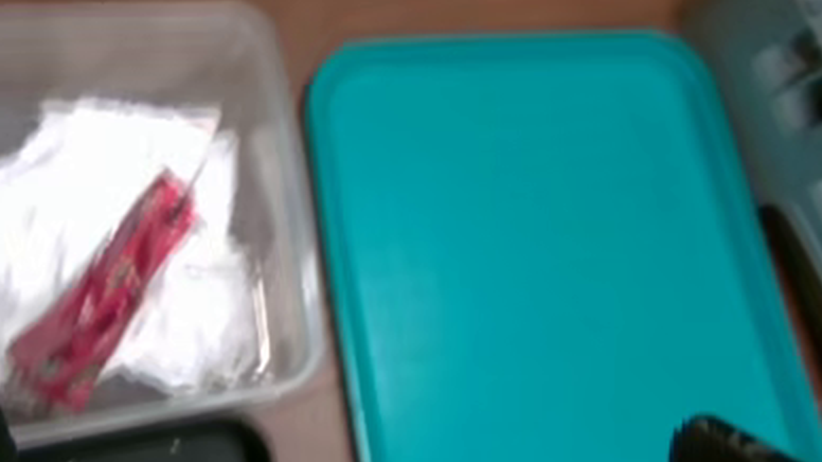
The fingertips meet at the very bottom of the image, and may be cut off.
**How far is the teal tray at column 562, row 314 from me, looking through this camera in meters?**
0.441 m

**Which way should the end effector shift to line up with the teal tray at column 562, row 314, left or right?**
right

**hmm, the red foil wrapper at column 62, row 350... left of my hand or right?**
left

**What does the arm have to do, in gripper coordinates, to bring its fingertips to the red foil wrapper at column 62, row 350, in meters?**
left: 0.130 m; down: 0.129 m; forward: 0.180 m

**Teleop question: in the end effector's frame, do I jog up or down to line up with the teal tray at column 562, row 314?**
down

